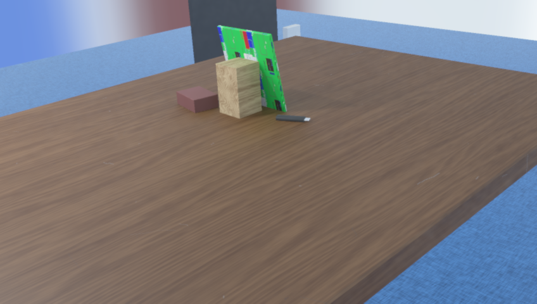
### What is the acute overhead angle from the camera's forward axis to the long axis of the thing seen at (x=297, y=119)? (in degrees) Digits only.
70

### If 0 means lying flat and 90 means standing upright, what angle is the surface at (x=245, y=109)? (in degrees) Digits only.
90

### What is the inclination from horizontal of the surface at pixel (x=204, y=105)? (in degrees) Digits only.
90

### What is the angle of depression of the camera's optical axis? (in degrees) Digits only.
24

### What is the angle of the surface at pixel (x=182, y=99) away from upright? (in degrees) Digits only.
1

